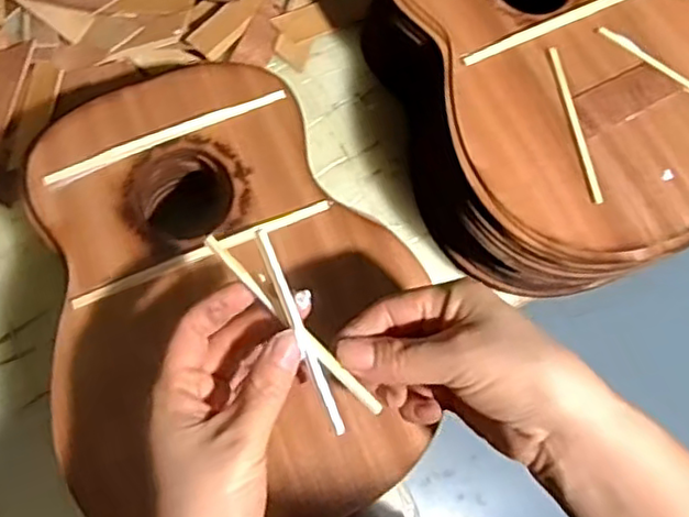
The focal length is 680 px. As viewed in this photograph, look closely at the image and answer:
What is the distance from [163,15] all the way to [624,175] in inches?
15.50

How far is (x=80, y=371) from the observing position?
16.67 inches

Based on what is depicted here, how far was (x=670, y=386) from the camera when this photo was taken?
153.6 cm

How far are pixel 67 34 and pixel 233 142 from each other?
0.219 meters

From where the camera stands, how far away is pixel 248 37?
0.592 m

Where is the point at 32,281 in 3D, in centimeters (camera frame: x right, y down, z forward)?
(-25.2, 1.6, 54.0)

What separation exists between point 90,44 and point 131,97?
0.135m

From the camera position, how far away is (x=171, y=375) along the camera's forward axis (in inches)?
13.45

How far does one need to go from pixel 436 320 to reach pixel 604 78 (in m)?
0.259

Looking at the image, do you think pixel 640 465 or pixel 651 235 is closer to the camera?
pixel 640 465

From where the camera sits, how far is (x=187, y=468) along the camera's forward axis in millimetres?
320

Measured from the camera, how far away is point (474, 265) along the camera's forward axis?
560 millimetres

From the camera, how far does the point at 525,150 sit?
485 mm

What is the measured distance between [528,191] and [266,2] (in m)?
0.299

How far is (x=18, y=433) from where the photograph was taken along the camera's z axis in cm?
51.4

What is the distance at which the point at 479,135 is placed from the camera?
1.585ft

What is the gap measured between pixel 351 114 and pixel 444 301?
283 mm

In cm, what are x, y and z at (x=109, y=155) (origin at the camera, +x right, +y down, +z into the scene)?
(-16.4, -7.2, 45.7)

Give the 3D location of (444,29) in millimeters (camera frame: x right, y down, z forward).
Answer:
(75, -174, 502)
